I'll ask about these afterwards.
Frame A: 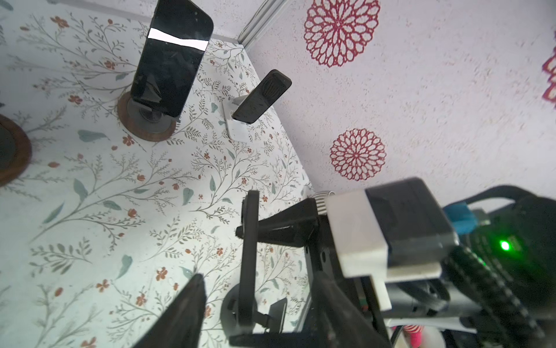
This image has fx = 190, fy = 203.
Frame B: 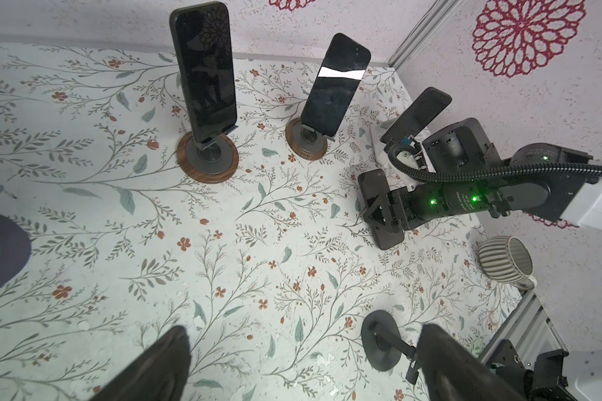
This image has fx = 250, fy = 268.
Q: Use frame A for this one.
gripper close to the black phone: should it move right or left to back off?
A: Right.
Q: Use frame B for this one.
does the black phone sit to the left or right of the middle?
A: Left.
